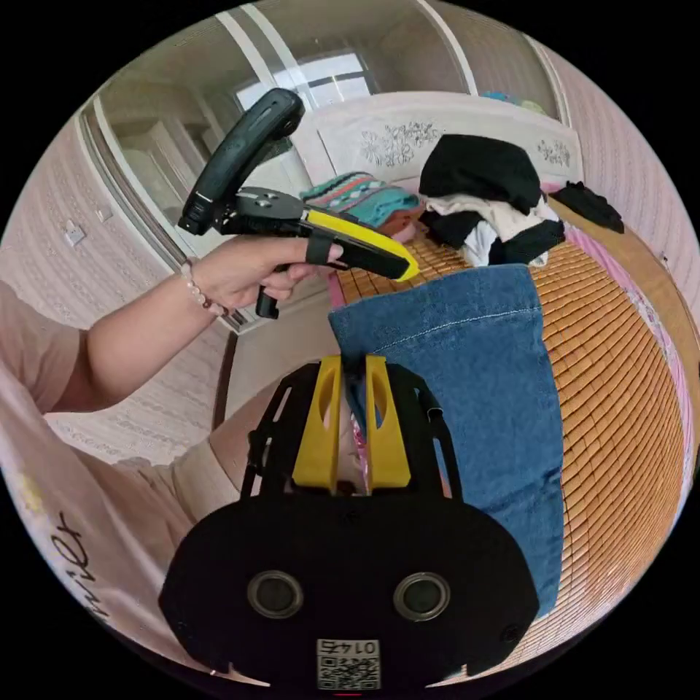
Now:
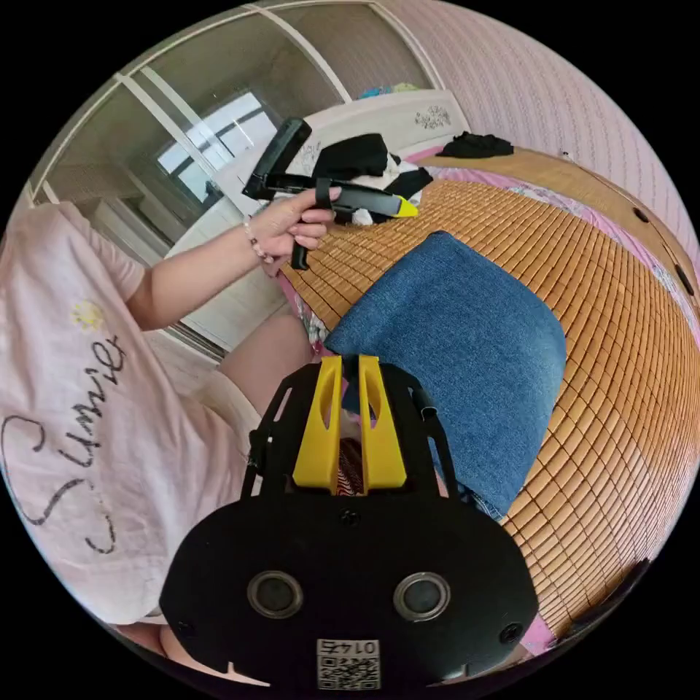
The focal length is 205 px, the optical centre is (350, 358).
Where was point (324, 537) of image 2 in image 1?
on the gripper
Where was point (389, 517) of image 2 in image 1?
on the gripper
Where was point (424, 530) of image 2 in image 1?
on the gripper
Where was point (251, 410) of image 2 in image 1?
hidden
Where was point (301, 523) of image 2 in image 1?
on the gripper
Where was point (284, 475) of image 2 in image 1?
on the gripper
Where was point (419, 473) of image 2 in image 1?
on the gripper
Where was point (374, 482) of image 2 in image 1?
on the gripper
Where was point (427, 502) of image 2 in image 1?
on the gripper
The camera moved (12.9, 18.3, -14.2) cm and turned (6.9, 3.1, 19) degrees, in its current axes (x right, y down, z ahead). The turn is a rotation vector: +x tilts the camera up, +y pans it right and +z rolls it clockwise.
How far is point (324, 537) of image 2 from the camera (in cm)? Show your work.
Match in image 1: it moves with the camera, so can't triangulate
Depth ≈ 3.9 cm
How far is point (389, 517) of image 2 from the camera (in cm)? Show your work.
Match in image 1: it moves with the camera, so can't triangulate
Depth ≈ 4.4 cm
